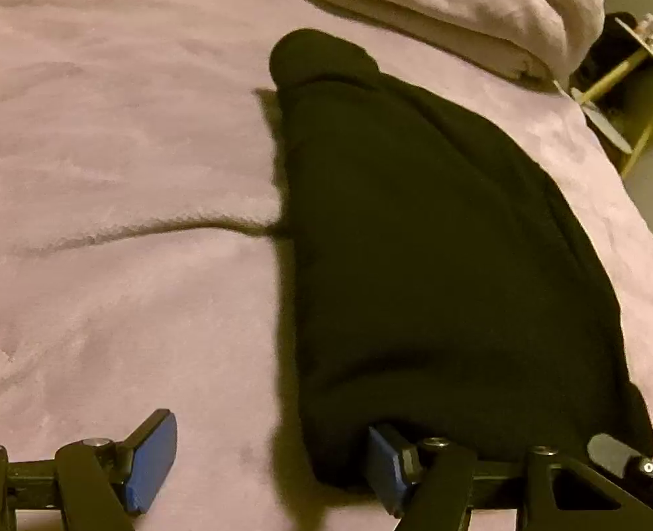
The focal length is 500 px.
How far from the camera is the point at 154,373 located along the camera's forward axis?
169 mm

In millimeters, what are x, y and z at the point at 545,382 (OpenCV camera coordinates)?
(95, 48, 194)

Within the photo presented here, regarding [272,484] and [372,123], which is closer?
[272,484]

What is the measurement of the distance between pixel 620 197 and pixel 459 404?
54.9 centimetres

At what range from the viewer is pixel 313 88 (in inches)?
10.65

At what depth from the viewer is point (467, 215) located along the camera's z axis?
243mm

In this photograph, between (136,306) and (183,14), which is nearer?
(136,306)

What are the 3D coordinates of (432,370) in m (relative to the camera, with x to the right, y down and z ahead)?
(0.039, 0.037, 0.174)

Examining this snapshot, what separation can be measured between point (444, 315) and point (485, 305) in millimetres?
26

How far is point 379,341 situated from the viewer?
0.173 metres

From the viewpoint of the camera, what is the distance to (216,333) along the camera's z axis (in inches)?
7.59

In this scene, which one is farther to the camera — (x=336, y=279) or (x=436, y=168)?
(x=436, y=168)

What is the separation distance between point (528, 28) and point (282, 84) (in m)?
0.431

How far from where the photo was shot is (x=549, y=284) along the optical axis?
240mm

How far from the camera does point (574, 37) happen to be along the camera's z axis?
1.917 feet

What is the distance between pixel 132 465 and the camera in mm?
96

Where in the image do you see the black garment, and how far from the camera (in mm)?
[434,273], 207 mm

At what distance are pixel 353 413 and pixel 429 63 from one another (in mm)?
452
